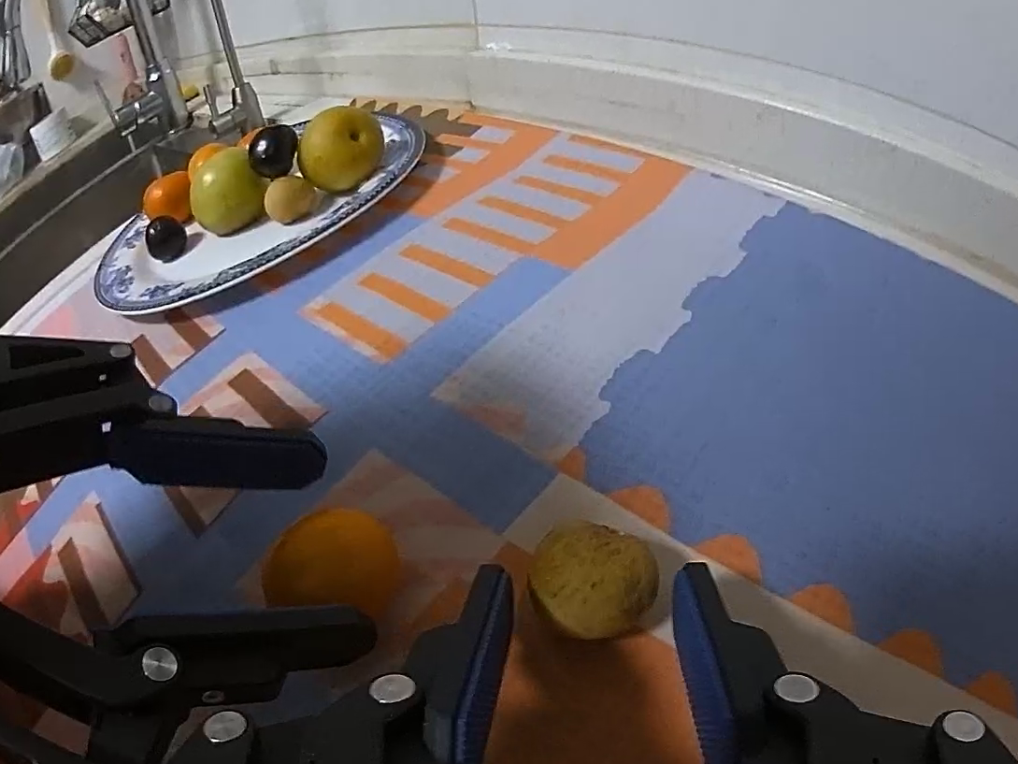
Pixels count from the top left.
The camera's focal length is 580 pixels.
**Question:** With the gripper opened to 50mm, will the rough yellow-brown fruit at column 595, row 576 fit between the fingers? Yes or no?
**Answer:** yes

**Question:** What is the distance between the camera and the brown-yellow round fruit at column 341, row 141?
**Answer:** It's roughly 247mm from the lens.

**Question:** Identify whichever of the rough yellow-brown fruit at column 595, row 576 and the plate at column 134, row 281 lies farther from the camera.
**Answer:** The plate, I'd say.

